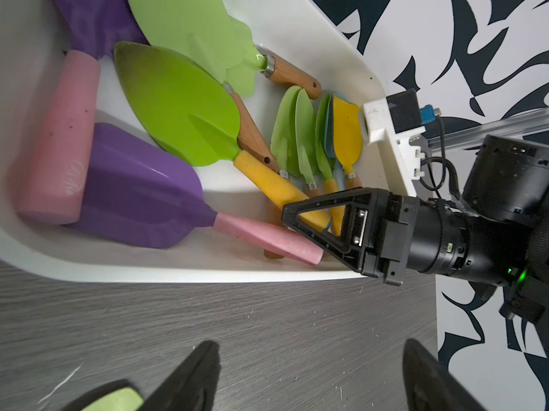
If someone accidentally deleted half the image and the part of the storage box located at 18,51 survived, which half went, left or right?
right
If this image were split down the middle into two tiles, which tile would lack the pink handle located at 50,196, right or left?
right
